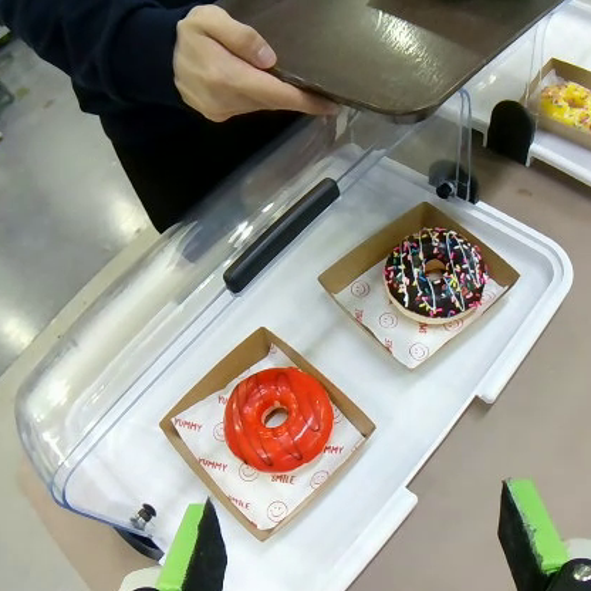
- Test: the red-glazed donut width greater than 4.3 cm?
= Yes.
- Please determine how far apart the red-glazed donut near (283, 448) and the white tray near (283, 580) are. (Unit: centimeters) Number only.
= 10.8
